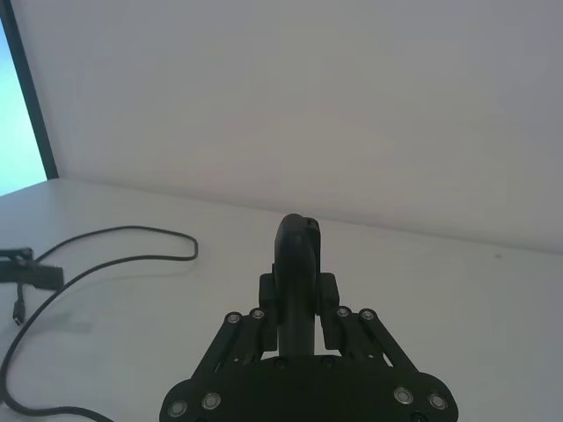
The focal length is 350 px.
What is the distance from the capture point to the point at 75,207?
588 millimetres

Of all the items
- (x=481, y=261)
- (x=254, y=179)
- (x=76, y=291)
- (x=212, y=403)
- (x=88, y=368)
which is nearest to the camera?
(x=212, y=403)

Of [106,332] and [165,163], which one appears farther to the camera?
[165,163]

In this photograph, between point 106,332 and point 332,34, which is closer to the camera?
point 106,332

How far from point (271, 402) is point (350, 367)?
0.092 feet

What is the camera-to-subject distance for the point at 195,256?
18.09 inches

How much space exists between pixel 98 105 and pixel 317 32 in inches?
17.00

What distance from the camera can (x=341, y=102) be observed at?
50.3 cm

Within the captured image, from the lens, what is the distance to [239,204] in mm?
625

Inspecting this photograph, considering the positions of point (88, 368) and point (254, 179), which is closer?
point (88, 368)

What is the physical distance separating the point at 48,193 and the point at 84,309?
373mm

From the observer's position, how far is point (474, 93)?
44.6cm

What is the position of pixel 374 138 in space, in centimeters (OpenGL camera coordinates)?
(13.5, 10.7, -51.1)

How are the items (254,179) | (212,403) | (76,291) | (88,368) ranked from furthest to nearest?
(254,179) → (76,291) → (88,368) → (212,403)

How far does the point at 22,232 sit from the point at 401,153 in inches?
22.62

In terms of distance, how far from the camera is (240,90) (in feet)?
1.78

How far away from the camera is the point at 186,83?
1.860 ft

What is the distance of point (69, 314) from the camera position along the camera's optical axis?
0.36 m

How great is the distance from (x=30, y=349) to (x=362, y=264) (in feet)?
1.21

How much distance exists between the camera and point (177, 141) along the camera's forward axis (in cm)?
62.1

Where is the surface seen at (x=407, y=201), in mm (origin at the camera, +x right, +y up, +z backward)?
(193, 14, -534)

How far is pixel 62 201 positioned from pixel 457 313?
0.64 metres

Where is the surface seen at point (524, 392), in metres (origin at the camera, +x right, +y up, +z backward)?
(0.207, -0.156, -0.294)
